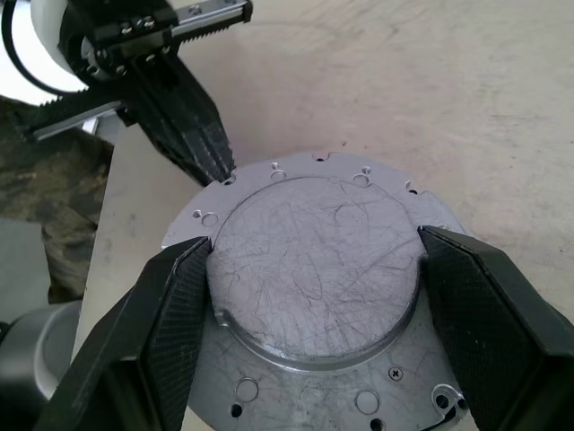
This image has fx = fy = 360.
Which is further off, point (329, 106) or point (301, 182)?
It would be point (329, 106).
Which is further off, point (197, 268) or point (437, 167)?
It would be point (437, 167).
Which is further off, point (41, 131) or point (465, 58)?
It would be point (465, 58).
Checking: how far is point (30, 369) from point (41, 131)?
That's roughly 23 cm.
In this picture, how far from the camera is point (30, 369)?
Roughly 28 cm.
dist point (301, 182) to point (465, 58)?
~16 cm
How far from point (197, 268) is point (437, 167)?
It's about 13 cm.
